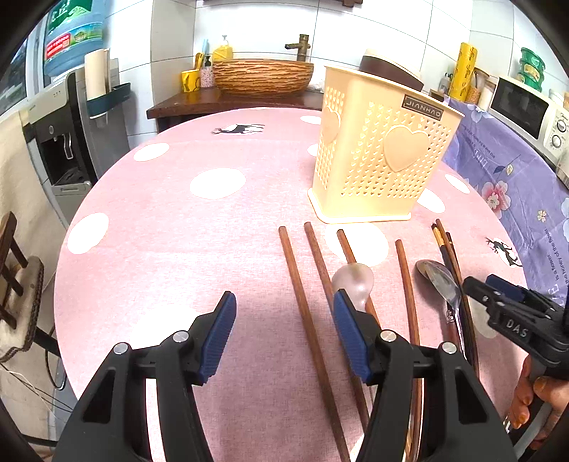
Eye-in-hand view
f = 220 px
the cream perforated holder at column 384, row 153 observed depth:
6.7 inches
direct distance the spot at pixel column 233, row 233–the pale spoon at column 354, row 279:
4.7 inches
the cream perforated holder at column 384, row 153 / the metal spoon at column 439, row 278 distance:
4.9 inches
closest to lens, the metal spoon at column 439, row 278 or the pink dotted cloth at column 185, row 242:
the metal spoon
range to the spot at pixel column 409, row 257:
8.2 inches
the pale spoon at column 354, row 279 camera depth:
6.5 inches
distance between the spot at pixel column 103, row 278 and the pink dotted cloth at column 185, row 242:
3.8 inches
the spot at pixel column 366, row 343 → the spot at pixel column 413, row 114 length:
7.0 inches
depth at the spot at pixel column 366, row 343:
2.8 inches
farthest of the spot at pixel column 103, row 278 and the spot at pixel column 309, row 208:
the spot at pixel column 309, row 208
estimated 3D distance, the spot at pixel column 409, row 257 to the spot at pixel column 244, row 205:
7.5 inches
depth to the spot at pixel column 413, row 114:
5.5 inches
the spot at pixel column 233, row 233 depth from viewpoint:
8.2 inches
